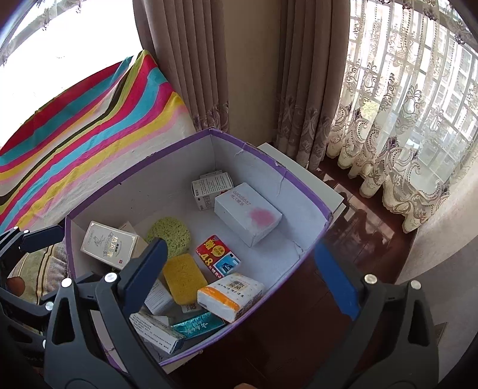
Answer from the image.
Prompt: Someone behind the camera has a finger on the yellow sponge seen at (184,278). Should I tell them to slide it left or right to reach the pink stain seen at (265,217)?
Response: Right.

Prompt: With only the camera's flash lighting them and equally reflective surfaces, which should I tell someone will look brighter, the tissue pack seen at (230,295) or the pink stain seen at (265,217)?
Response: The tissue pack.

